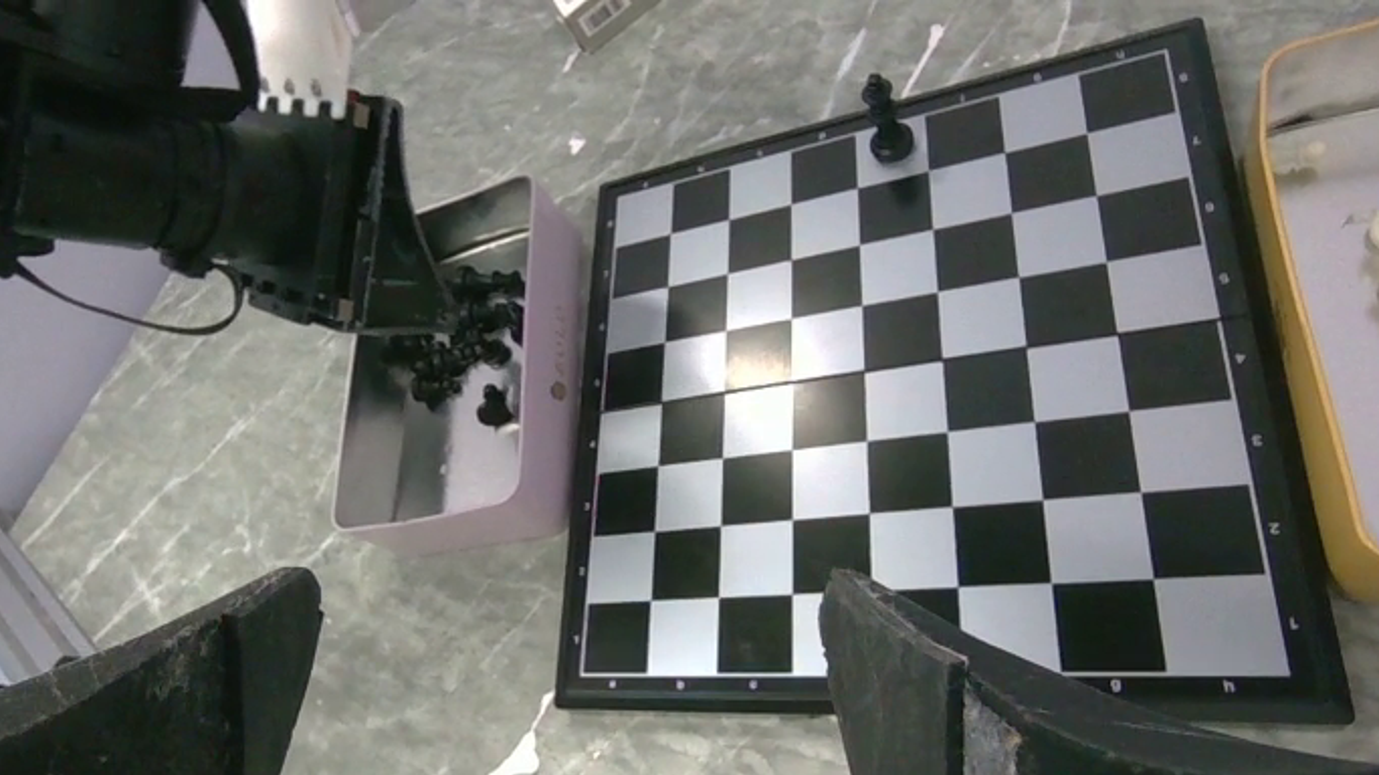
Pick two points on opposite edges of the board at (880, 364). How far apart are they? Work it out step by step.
Actual span ≈ 28.0 cm
Edge pixels: (586, 359), (1264, 372)
Apparent span = √((1264 − 586)² + (372 − 359)²) = 678 px
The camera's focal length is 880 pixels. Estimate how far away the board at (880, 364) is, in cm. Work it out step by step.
Distance from the camera = focal length × actual span / apparent span = 880 × 28.0 / 678 = 36.3 cm
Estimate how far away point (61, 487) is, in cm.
67.5
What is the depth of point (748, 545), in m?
0.372
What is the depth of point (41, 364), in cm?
68.4
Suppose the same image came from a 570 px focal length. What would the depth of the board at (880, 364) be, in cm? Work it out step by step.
Distance from the camera = focal length × actual span / apparent span = 570 × 28.0 / 678 = 23.5 cm
